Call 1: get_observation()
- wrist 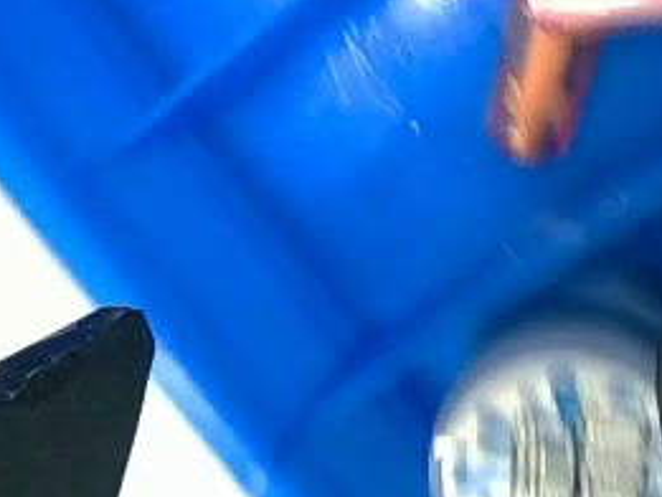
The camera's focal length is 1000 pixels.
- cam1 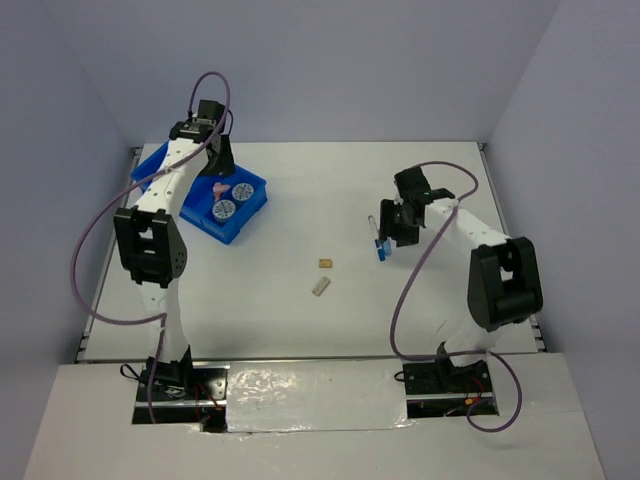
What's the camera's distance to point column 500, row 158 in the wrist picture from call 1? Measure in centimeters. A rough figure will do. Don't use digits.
Twenty-eight centimetres.
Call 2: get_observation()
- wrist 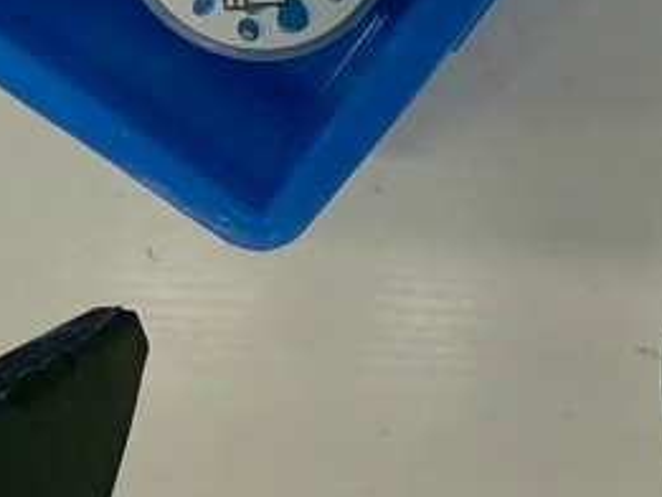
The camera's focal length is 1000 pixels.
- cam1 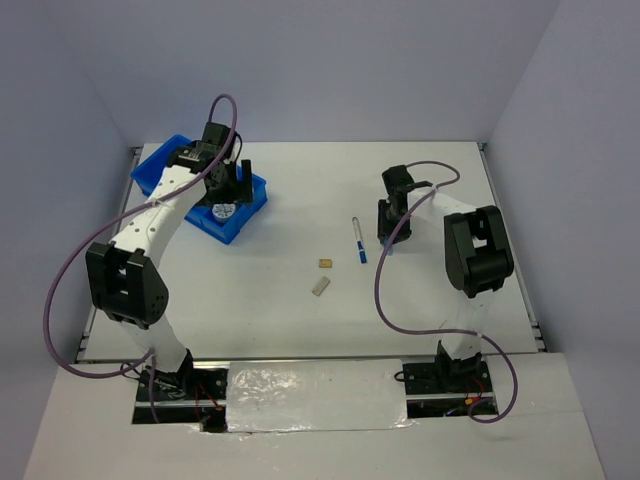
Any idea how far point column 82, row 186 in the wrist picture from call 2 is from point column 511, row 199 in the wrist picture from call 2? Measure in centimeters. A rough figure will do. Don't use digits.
Fourteen centimetres.
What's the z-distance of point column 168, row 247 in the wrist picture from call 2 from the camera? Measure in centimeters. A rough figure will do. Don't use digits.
Thirty-three centimetres.
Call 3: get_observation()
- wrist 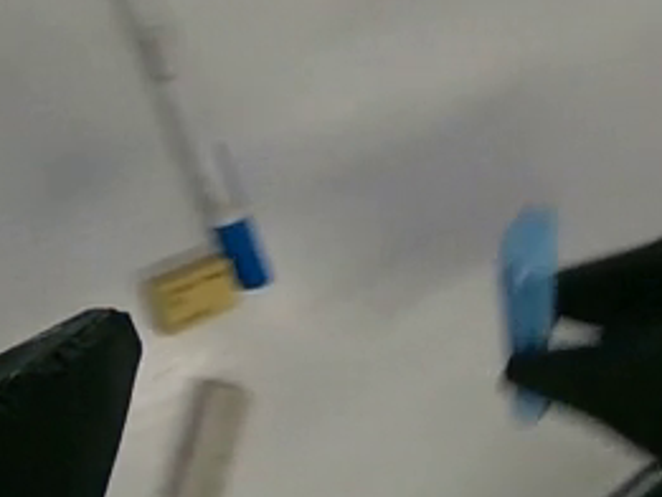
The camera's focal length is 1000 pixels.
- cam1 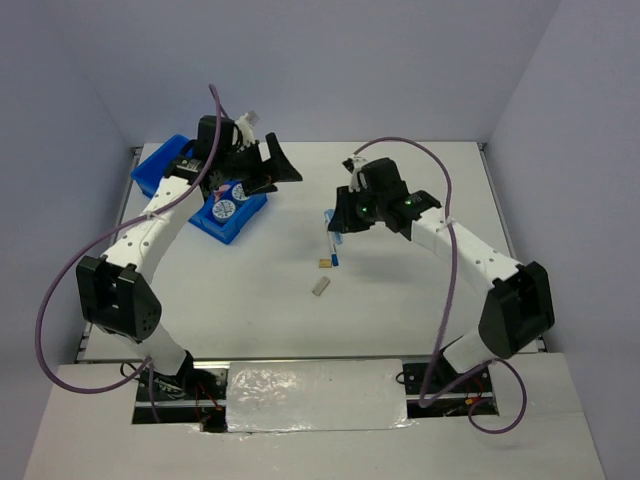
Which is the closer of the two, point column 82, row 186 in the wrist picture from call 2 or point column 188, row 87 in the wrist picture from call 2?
Point column 188, row 87 in the wrist picture from call 2.
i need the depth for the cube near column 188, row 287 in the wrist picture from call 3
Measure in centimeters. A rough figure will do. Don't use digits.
Forty centimetres.
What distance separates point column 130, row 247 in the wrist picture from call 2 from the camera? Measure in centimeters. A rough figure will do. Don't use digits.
Thirty-three centimetres.
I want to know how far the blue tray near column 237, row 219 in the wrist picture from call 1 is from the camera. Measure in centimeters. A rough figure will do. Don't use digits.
Twenty-nine centimetres.
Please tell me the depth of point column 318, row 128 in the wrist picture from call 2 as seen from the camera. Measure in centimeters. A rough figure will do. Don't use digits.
Twenty-three centimetres.
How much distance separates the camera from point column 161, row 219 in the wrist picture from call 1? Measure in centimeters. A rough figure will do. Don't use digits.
Twenty-six centimetres.
